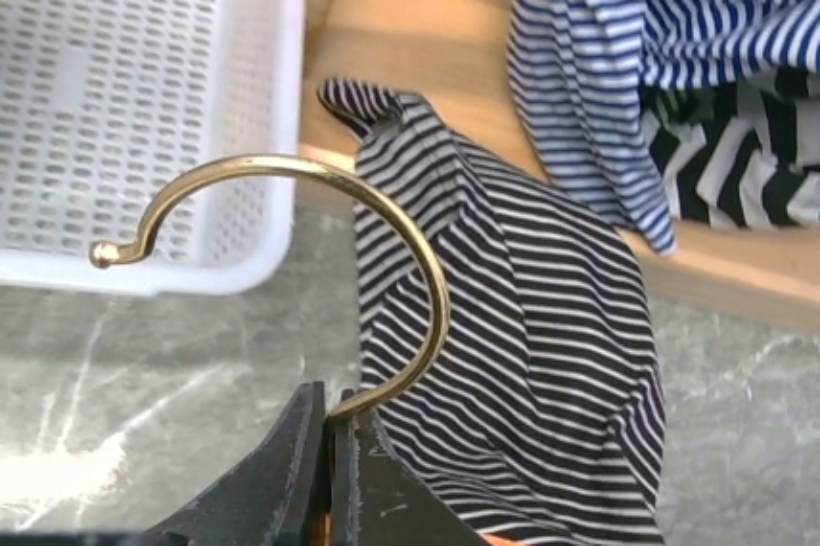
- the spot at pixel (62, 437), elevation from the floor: 0.000 m
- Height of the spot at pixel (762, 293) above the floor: 0.041 m
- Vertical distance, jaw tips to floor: 0.305 m
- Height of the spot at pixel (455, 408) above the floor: 0.043 m
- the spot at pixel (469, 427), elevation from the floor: 0.042 m
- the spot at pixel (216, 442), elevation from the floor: 0.000 m
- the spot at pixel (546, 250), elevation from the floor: 0.062 m
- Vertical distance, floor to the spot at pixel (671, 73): 0.139 m
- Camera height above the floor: 0.448 m
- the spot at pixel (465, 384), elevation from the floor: 0.046 m
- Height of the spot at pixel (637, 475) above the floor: 0.053 m
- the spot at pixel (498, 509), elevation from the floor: 0.056 m
